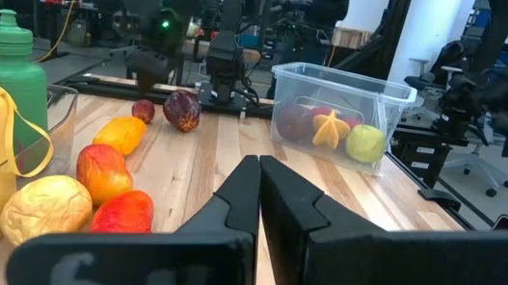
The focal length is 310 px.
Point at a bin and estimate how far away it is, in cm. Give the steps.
Position in the image: (326, 96)
Opposite edges: (274, 103), (393, 130)
Size in pixels = sqrt((393 - 274)^2 + (130 - 103)^2) = 122 px
Real size ≈ 21.7 cm
Depth = focal length * real size / size in pixels = 310 * 21.7 / 122 = 55.1 cm
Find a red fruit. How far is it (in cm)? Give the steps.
Position in the image: (180, 107)
Opposite edges: (169, 96), (198, 124)
Size in pixels = sqrt((198 - 169)^2 + (124 - 96)^2) = 40 px
Real size ≈ 8.4 cm
Depth = focal length * real size / size in pixels = 310 * 8.4 / 40 = 65.1 cm
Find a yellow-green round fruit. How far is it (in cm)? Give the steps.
Position in the image: (364, 145)
Opposite edges: (365, 125), (365, 162)
Size in pixels = 162 - 125 = 37 px
Real size ≈ 6.9 cm
Depth = focal length * real size / size in pixels = 310 * 6.9 / 37 = 57.8 cm
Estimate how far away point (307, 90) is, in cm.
57.2
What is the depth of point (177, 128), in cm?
63.2
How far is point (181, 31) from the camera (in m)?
0.494
